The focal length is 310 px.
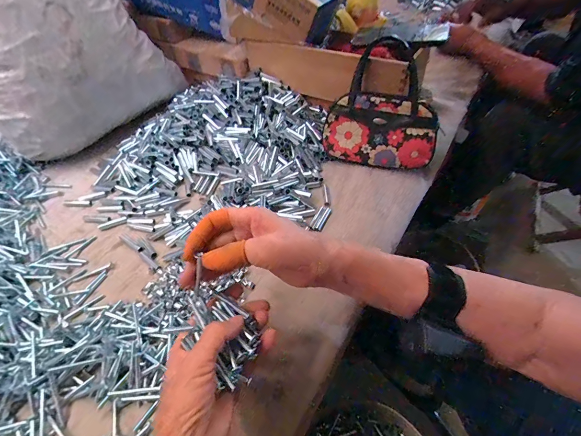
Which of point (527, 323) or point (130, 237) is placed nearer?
point (527, 323)

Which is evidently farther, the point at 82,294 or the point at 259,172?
the point at 259,172

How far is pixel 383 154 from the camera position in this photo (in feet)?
1.733

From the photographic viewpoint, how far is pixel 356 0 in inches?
24.38

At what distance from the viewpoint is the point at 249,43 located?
628 millimetres

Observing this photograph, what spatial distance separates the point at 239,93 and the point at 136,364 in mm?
533

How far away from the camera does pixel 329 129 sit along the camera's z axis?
21.58 inches

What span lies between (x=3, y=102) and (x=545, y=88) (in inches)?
42.15

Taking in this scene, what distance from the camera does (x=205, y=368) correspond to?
0.832 feet

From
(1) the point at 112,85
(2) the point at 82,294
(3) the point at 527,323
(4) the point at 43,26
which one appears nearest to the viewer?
(3) the point at 527,323

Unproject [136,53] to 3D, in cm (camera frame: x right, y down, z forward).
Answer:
(-30.4, -32.4, 61.5)

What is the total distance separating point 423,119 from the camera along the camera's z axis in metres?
0.490

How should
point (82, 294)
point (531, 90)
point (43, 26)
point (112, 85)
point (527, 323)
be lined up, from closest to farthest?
point (527, 323) < point (82, 294) < point (43, 26) < point (112, 85) < point (531, 90)

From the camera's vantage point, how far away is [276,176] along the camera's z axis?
1.683 feet

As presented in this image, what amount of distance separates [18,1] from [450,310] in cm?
72.8

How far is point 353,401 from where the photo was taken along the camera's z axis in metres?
0.584

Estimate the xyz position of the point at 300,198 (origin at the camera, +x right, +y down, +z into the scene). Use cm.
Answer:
(1.6, -3.2, 50.5)

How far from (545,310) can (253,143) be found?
0.481 m

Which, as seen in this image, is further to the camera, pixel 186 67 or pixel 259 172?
pixel 186 67

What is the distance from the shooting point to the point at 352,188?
525 millimetres

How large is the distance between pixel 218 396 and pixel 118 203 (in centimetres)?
40.5

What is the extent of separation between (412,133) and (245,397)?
1.452 ft

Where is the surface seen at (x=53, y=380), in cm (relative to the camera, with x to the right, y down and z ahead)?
(-26.6, 18.2, 35.0)
